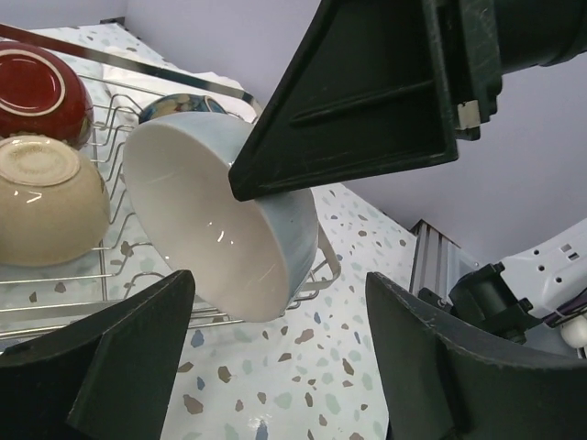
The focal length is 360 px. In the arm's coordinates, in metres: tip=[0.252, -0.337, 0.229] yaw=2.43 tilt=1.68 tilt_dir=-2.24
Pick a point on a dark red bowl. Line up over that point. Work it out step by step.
Dark red bowl: at (37, 92)
Where the gripper would land: below the picture
Gap right in the picture ≈ -0.197 m
Gap up in the picture ≈ 0.218 m
Picture right, in the arm's axes = (cos(yaw), sin(yaw)) = (cos(2.43), sin(2.43)) = (-0.757, 0.653)
Picture up, in the arm's axes = (-sin(yaw), cos(yaw)) = (-0.653, -0.757)
Move = gap right × picture right + gap up × picture up = -0.197 × (-0.757, 0.653) + 0.218 × (-0.653, -0.757) = (0.007, -0.294) m
Target = tip + move = (0.252, -0.337) + (0.007, -0.294) = (0.259, -0.631) m
Distance to move = √(0.007² + (-0.294)²) = 0.294 m
Lined up before moving (within 0.02 m)? 0.294 ≥ 0.02, so no
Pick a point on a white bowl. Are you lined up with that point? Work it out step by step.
White bowl: at (212, 230)
Where the gripper would land: below the picture
Gap right in the picture ≈ -0.029 m
Gap up in the picture ≈ 0.045 m
Picture right, in the arm's axes = (cos(yaw), sin(yaw)) = (cos(2.43), sin(2.43)) = (-0.757, 0.653)
Picture up, in the arm's axes = (-sin(yaw), cos(yaw)) = (-0.653, -0.757)
Move = gap right × picture right + gap up × picture up = -0.029 × (-0.757, 0.653) + 0.045 × (-0.653, -0.757) = (-0.007, -0.053) m
Target = tip + move = (0.252, -0.337) + (-0.007, -0.053) = (0.245, -0.390) m
Distance to move = √((-0.007)² + (-0.053)²) = 0.053 m
Lined up (within 0.02 m)? 0.053 ≥ 0.02, so no
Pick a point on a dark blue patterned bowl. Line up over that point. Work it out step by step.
Dark blue patterned bowl: at (175, 104)
Where the gripper would land: below the picture
Gap right in the picture ≈ -0.090 m
Gap up in the picture ≈ 0.266 m
Picture right, in the arm's axes = (cos(yaw), sin(yaw)) = (cos(2.43), sin(2.43)) = (-0.757, 0.653)
Picture up, in the arm's axes = (-sin(yaw), cos(yaw)) = (-0.653, -0.757)
Move = gap right × picture right + gap up × picture up = -0.090 × (-0.757, 0.653) + 0.266 × (-0.653, -0.757) = (-0.106, -0.260) m
Target = tip + move = (0.252, -0.337) + (-0.106, -0.260) = (0.146, -0.597) m
Distance to move = √((-0.106)² + (-0.260)²) = 0.281 m
Lined up before moving (within 0.02 m)? 0.281 ≥ 0.02, so no
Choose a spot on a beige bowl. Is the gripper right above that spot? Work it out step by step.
Beige bowl: at (46, 203)
Where the gripper would land: below the picture
Gap right in the picture ≈ -0.144 m
Gap up in the picture ≈ 0.119 m
Picture right, in the arm's axes = (cos(yaw), sin(yaw)) = (cos(2.43), sin(2.43)) = (-0.757, 0.653)
Picture up, in the arm's axes = (-sin(yaw), cos(yaw)) = (-0.653, -0.757)
Move = gap right × picture right + gap up × picture up = -0.144 × (-0.757, 0.653) + 0.119 × (-0.653, -0.757) = (0.031, -0.184) m
Target = tip + move = (0.252, -0.337) + (0.031, -0.184) = (0.283, -0.521) m
Distance to move = √(0.031² + (-0.184)²) = 0.187 m
Lined up (within 0.02 m)? 0.187 ≥ 0.02, so no
